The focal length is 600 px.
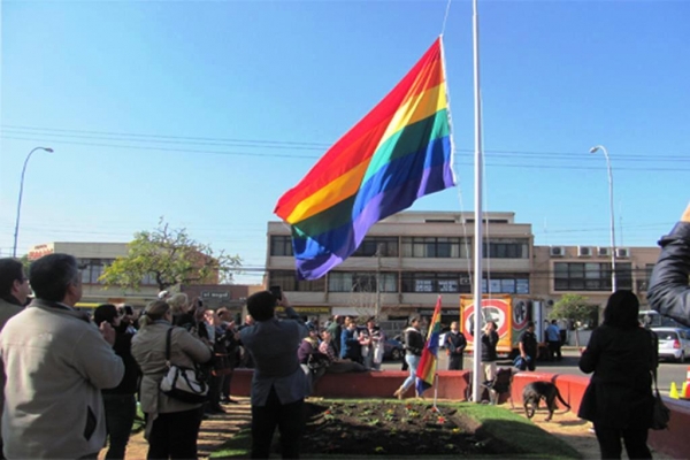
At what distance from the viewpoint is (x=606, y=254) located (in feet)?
198

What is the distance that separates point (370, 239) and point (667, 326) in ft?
93.4

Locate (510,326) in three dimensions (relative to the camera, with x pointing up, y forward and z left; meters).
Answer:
(-4.14, 25.67, -7.11)

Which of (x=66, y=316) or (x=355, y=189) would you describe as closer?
(x=66, y=316)

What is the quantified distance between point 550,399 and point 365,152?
529 centimetres

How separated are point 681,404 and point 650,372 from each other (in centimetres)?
323

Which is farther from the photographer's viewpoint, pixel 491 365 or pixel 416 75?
pixel 491 365

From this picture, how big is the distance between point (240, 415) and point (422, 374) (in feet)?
10.9

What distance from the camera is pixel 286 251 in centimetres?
5766

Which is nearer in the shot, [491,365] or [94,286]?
[491,365]

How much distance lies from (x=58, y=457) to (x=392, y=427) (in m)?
5.92

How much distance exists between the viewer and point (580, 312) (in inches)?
1993

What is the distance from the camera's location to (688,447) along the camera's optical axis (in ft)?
23.0

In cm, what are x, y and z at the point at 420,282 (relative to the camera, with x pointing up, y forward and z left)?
(-508, 5781, -731)

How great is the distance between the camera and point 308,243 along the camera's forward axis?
27.3ft

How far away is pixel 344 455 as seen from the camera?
6.85 meters

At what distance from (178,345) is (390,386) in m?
8.43

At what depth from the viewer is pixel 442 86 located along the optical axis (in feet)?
29.8

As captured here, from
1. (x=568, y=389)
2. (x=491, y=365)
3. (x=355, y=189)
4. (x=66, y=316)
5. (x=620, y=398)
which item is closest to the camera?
(x=66, y=316)

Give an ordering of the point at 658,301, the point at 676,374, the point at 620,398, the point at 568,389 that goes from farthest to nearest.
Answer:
the point at 676,374 > the point at 568,389 > the point at 620,398 > the point at 658,301

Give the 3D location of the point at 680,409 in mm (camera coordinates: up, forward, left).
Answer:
(-2201, 7289, -4100)

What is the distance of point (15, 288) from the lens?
4051 millimetres

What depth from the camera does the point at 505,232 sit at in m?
57.9
